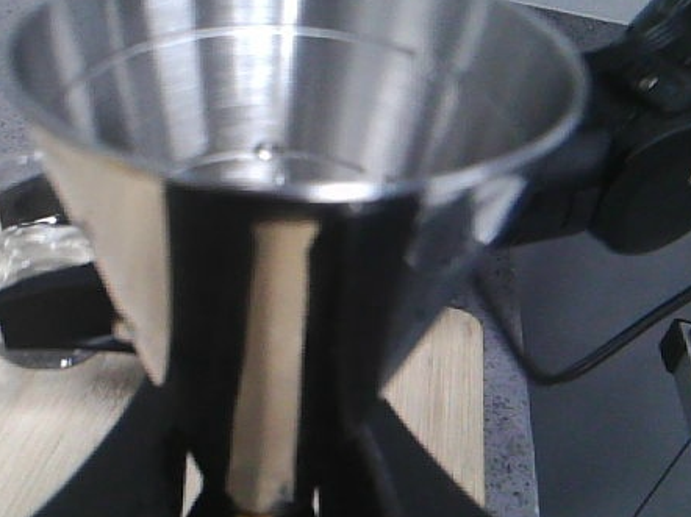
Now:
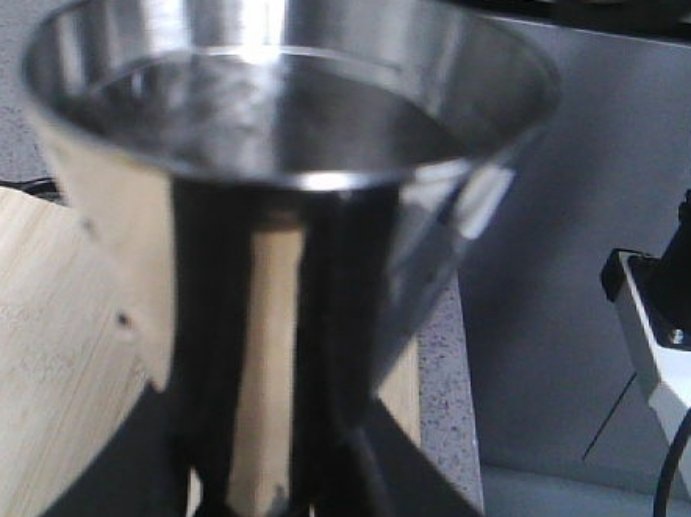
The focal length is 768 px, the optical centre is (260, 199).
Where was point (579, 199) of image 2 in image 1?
[636, 263]
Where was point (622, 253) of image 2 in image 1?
[684, 324]
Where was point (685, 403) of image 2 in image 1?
out of view
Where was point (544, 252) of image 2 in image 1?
[597, 314]
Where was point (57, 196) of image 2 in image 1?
hidden
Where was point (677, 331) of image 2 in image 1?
out of view
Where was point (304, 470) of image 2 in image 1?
on the gripper
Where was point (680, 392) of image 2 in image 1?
out of view
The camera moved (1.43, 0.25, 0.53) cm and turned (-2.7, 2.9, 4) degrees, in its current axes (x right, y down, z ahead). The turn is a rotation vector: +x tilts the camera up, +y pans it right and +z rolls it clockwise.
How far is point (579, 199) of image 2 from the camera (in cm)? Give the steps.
Same point in image 1: (636, 263)
Lens distortion: small
With the camera's turn undone = (636, 263) rotated by (2.7, -2.9, -4) degrees = (590, 201)
Shift in x = 590 - 579 = 11 px
Pixels from centre = 590 - 260 = 330 px
Depth = (focal length * move right - pixels from centre * move ahead) / shift = (768 * 1.43 - 330 * 0.53) / 11 = (1098.24 - 174.9) / 11 = 923.34 / 11 = 83.9 cm
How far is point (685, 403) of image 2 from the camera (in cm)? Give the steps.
Same point in image 1: out of view, so can't triangulate
Estimated depth ≈ 44.3 cm
